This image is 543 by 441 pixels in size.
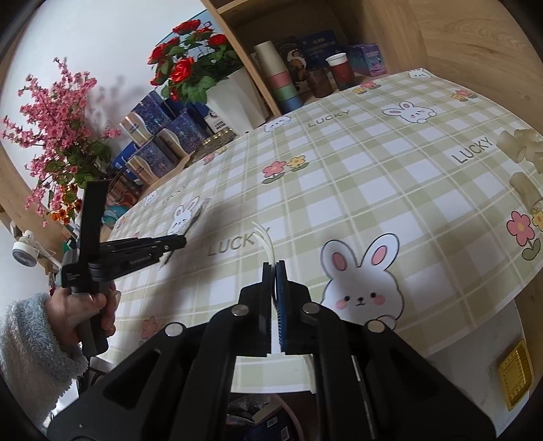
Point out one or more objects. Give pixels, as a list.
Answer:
- fluffy grey-white sleeve (32, 343)
- white fork (266, 237)

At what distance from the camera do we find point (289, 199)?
26.6 cm

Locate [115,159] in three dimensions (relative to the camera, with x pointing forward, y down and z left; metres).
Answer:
(0.847, -0.305, 0.829)

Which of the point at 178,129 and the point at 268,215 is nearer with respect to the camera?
the point at 268,215

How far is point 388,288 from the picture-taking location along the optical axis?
0.460 ft

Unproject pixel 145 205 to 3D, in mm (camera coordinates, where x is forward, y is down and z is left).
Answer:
(582, -39, 404)

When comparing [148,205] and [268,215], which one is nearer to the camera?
[268,215]

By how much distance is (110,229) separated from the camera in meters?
0.858

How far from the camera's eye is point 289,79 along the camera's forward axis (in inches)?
19.83

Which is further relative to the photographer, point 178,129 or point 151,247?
point 178,129

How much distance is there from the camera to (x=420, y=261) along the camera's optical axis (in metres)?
0.138

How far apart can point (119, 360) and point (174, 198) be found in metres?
0.379

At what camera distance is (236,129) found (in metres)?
0.595

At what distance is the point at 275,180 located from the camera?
0.311 m

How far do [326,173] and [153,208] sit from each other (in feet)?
1.561

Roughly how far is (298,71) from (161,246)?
0.693m

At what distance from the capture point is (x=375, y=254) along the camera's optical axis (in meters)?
0.165

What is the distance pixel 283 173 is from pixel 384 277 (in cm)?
21.6
